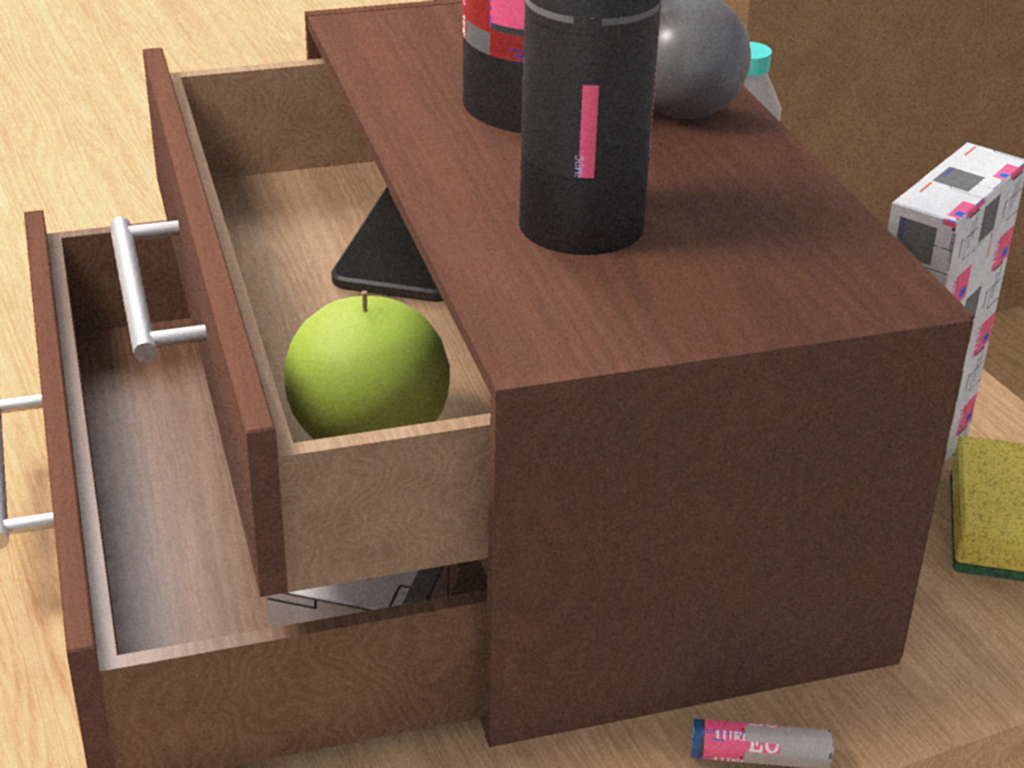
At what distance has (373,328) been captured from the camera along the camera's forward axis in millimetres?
744

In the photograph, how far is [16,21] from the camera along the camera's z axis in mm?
1517

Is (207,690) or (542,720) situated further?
(542,720)

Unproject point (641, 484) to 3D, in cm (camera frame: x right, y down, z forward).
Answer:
(5.7, 4.4, 71.0)

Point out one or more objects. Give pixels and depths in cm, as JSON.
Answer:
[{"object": "battery", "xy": [761, 744], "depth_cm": 75.8}]

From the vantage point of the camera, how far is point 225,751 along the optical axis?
2.443 feet

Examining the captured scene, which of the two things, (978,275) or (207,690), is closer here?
(207,690)

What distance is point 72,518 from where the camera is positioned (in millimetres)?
758

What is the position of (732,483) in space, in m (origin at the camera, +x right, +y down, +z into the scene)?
(0.098, 0.044, 0.725)

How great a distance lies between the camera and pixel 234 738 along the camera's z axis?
2.434ft

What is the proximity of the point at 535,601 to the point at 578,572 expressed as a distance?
23 mm

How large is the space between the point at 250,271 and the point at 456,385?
165 millimetres

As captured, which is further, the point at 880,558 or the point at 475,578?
the point at 475,578

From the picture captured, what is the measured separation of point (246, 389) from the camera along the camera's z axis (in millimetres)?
674

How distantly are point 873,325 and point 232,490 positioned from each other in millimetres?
388

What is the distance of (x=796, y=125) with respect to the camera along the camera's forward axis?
6.856ft

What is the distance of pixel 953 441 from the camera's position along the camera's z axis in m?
0.968

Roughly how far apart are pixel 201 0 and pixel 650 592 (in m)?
1.014
